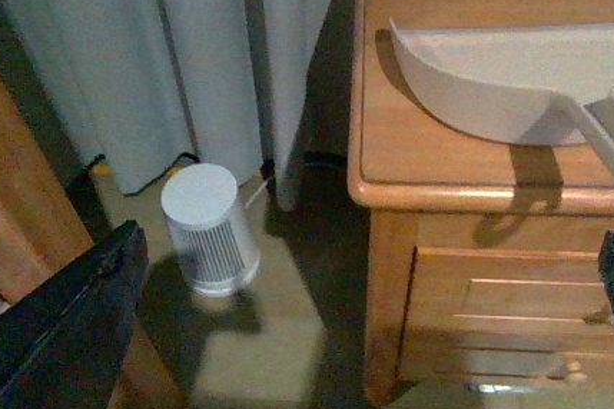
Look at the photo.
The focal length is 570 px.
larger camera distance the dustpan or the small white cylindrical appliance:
the small white cylindrical appliance
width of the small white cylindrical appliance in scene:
10.8 cm
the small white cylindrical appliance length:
21.6 cm
